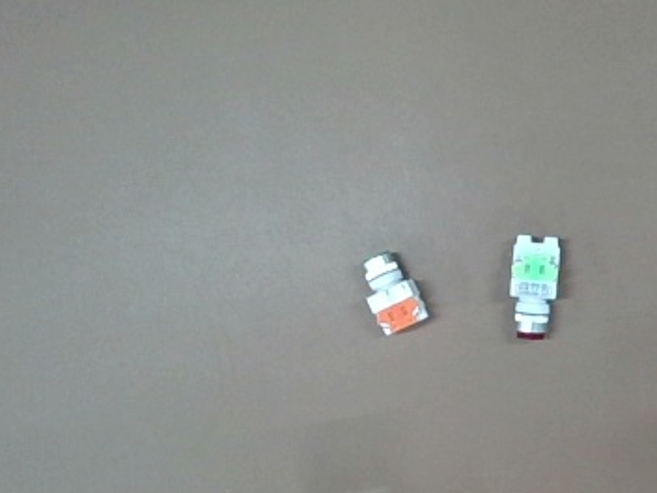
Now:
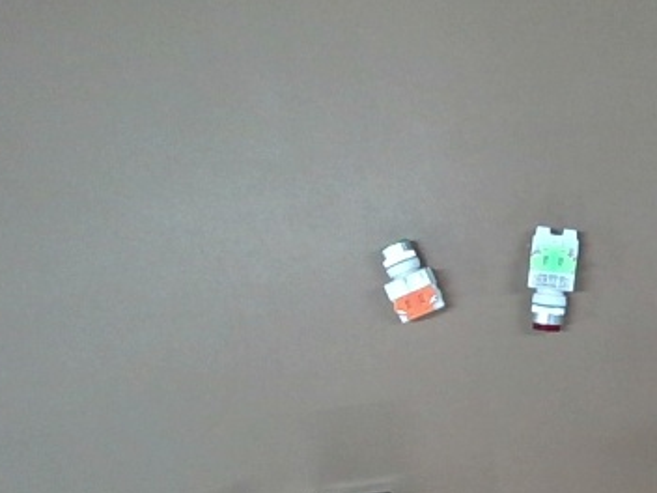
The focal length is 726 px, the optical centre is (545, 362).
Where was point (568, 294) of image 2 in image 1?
[551, 301]
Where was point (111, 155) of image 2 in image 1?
[91, 176]
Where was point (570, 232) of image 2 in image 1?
[551, 240]
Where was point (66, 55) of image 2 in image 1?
[43, 77]
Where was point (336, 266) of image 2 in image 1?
[319, 280]
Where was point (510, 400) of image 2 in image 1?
[497, 409]
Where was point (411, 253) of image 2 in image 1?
[393, 265]
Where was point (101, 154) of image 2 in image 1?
[81, 174]
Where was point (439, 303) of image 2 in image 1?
[422, 314]
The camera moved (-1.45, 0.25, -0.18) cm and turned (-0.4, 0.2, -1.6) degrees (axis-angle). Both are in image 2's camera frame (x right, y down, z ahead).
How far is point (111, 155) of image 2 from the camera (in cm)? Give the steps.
Match in image 1: (91, 176)
Lens distortion: small
With the camera's turn undone = (91, 176) rotated by (0.4, -0.2, 1.6) degrees = (92, 157)
Disparity in x = 92 - 111 = -19 px
Pixels from centre = 92 - 545 = -453 px
Depth = (focal length * move right - pixels from centre * move ahead) / disparity = (726 * (-1.45) - (-453) * (-0.18)) / (-19) = (-1052.7 - 81.54) / (-19) = -1134.24 / (-19) = 59.7 cm
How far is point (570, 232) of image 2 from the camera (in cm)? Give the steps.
Match in image 1: (551, 240)
Lens distortion: small
With the camera's turn undone = (551, 240) rotated by (0.4, -0.2, 1.6) degrees = (552, 235)
Disparity in x = 552 - 570 = -18 px
Pixels from centre = 552 - 545 = 7 px
Depth = (focal length * move right - pixels from centre * move ahead) / disparity = (726 * (-1.45) - 7 * (-0.18)) / (-18) = (-1052.7 - (-1.26)) / (-18) = -1051.44 / (-18) = 58.4 cm
